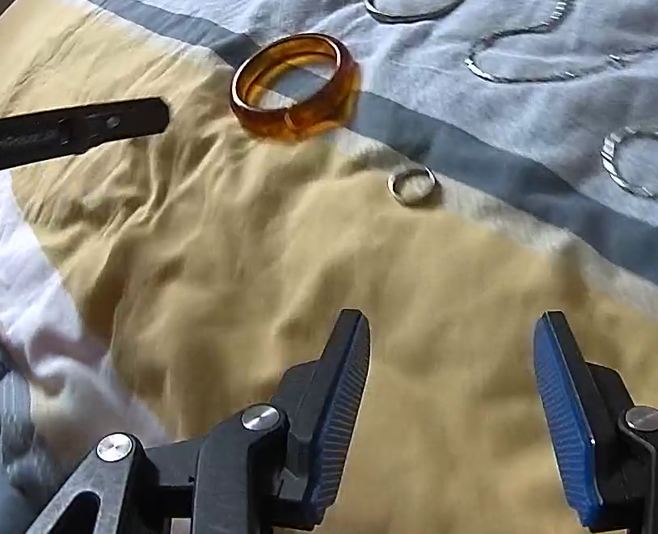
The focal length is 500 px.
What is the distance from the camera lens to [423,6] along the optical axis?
27.7 centimetres

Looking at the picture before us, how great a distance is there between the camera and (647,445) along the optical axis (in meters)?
0.065

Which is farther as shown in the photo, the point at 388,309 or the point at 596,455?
the point at 388,309

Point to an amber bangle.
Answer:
(295, 95)

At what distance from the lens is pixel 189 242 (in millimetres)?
248

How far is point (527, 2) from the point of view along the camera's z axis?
0.813 feet

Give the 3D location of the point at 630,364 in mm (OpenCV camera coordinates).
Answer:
(106, 39, 154)

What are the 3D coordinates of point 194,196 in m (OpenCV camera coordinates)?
(-0.074, -0.035, 0.262)

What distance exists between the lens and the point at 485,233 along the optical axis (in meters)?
0.195

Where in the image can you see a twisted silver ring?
[647,161]

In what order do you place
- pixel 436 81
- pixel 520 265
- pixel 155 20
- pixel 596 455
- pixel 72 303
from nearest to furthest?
1. pixel 596 455
2. pixel 520 265
3. pixel 436 81
4. pixel 72 303
5. pixel 155 20

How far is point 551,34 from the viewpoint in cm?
23.0

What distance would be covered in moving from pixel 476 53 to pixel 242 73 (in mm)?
142

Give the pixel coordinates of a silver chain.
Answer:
(565, 1)

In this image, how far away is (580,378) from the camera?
0.285ft

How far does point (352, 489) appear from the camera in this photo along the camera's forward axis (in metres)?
0.160

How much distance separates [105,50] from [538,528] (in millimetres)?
472

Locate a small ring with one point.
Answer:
[413, 184]

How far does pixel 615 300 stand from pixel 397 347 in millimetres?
86

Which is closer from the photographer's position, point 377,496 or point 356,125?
point 377,496
